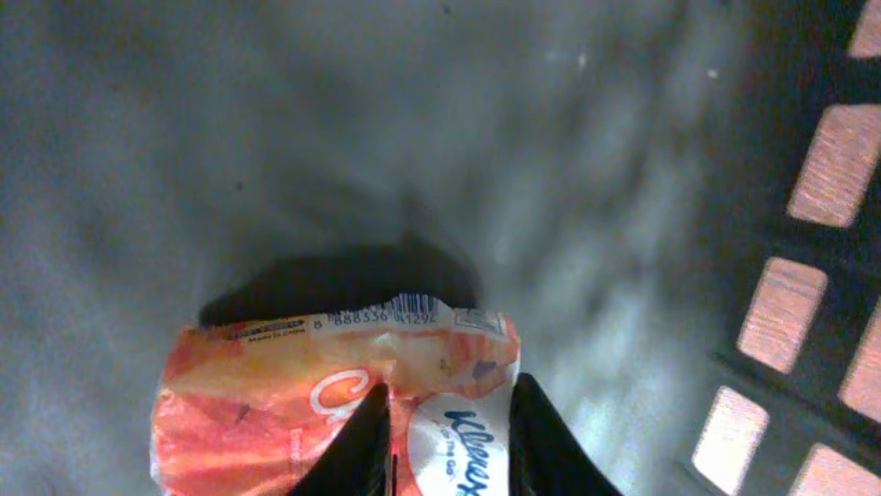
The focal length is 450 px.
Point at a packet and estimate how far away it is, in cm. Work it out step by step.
Position in the image: (267, 379)
Edges: (157, 395), (511, 395)
Size in pixels = 511 - 157 = 354 px
Physical size ~ 6.7 cm
Depth = focal length * physical size / size in pixels = 450 * 6.7 / 354 = 8.5 cm
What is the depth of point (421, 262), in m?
0.107
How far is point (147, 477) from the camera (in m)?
0.105
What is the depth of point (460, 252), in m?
0.109
